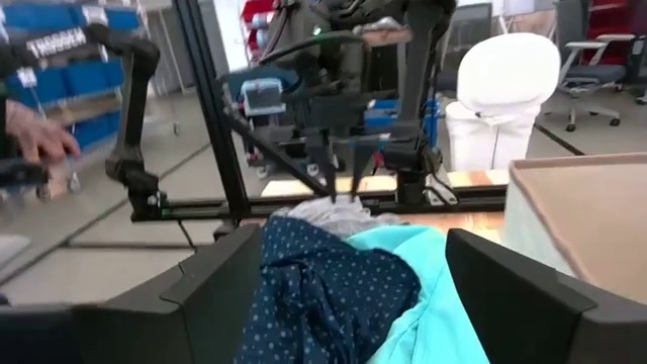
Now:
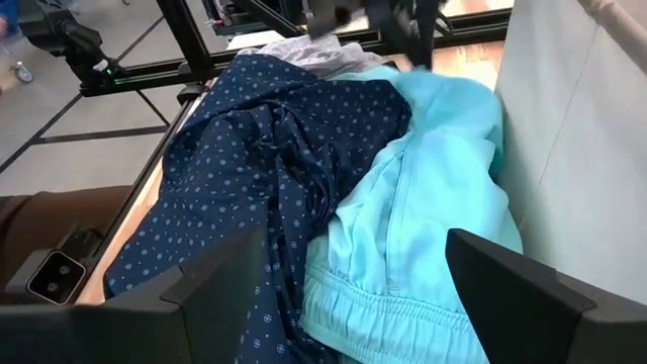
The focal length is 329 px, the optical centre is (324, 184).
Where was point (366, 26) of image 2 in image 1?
[386, 188]
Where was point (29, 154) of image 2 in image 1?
[54, 257]
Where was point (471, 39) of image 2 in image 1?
[477, 208]
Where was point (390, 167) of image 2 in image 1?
[406, 337]
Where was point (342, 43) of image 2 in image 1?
[363, 203]
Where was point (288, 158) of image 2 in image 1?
[313, 317]
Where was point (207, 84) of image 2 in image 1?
[241, 224]
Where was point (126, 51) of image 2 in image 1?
[166, 172]
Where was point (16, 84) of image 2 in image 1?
[66, 191]
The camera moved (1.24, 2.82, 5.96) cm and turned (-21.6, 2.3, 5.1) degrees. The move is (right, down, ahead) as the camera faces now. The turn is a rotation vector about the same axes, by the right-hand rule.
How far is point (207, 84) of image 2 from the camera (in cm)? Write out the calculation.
Same point in image 1: (241, 224)
Lens distortion: small
With the camera's turn undone = (241, 224) rotated by (21.6, -2.3, -5.1) degrees = (223, 106)
Shift in y = 106 - 84 = 22 px
Pixels from centre = 106 - 184 = -78 px
Depth = (focal length · move down - pixels from centre · move ahead) / shift = (329 · 2.82 - (-78) · 5.96) / 22 = (927.78 - (-464.88)) / 22 = 1392.66 / 22 = 63.3 cm
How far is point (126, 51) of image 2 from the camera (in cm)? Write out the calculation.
Same point in image 1: (166, 172)
Lens distortion: small
With the camera's turn undone = (166, 172) rotated by (21.6, -2.3, -5.1) degrees = (129, 55)
Shift in y = 55 - 51 = 4 px, too small to triangulate
Estimated depth ≈ 286.9 cm
